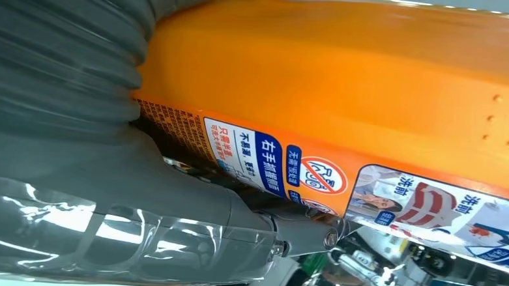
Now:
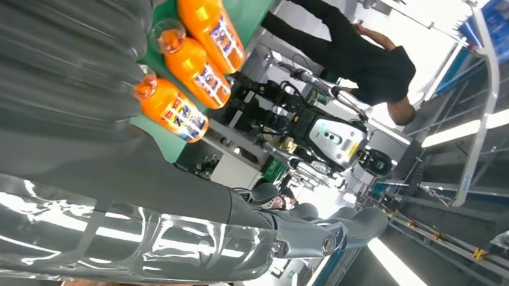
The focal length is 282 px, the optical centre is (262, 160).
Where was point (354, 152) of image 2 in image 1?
[406, 247]
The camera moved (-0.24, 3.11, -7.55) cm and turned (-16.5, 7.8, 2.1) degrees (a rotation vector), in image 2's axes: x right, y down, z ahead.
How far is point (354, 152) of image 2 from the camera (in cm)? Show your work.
Same point in image 1: (406, 247)
Lens distortion: small
With the camera's turn undone = (406, 247) rotated by (16.5, -7.8, -2.1) degrees = (357, 157)
Shift in y = 157 - 152 = 5 px, too small to triangulate
Estimated depth ~ 173.0 cm
